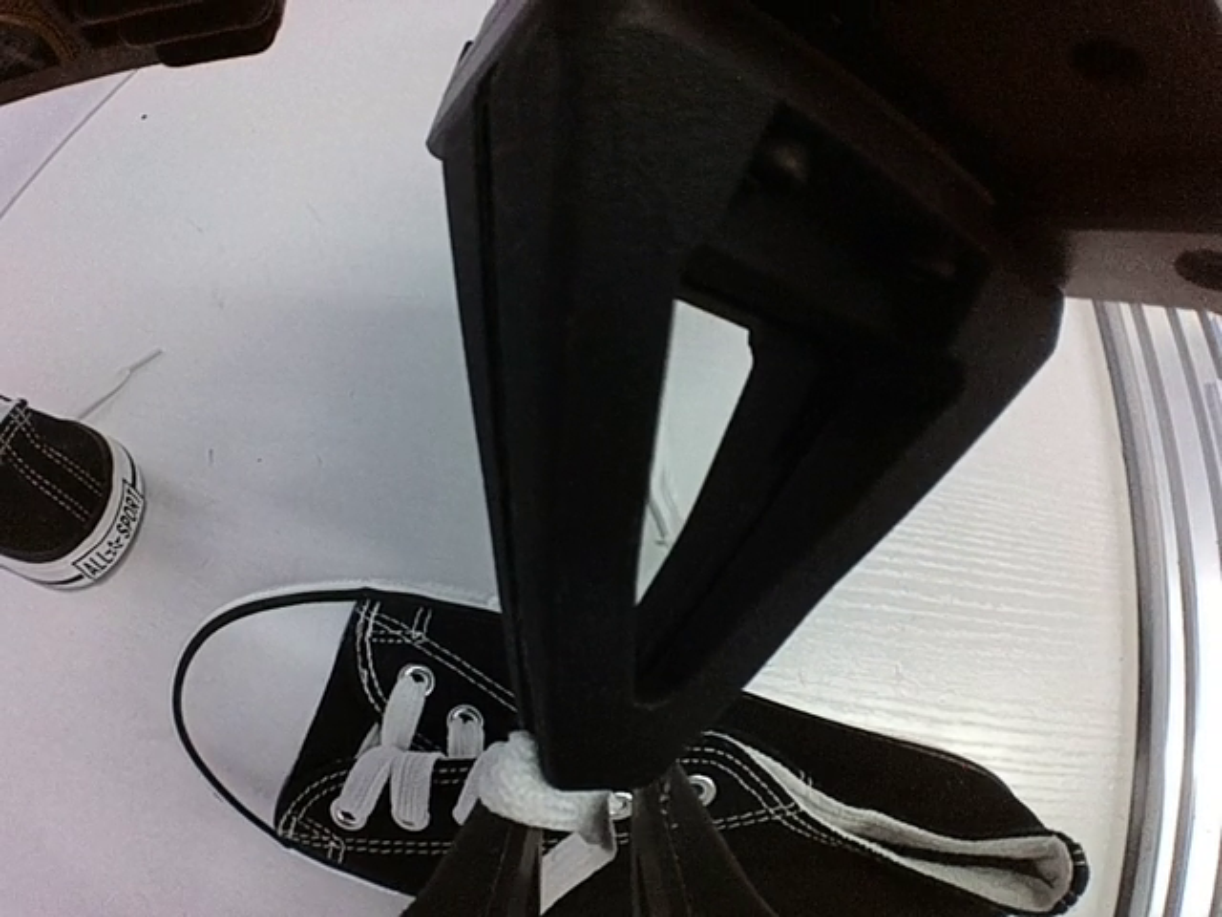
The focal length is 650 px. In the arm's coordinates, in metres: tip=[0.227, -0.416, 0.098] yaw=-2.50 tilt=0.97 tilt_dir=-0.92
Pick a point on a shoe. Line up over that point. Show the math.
Shoe: pixel (69, 482)
Spot straight below the gripper: (596, 775)
Gap right in the picture ≈ -0.180 m
Gap up in the picture ≈ 0.072 m
Picture right, in the arm's axes = (cos(yaw), sin(yaw)) = (cos(-2.50), sin(-2.50)) = (-0.801, -0.598)
Picture up, in the arm's axes = (-sin(yaw), cos(yaw)) = (0.598, -0.801)
Move = gap right × picture right + gap up × picture up = -0.180 × (-0.801, -0.598) + 0.072 × (0.598, -0.801) = (0.187, 0.050) m
Goal = tip + move = (0.227, -0.416) + (0.187, 0.050) = (0.414, -0.366) m
Distance to move = √(0.187² + 0.050²) = 0.194 m
Lined up before the move (within 0.02 m)? 0.194 ≥ 0.02, so no
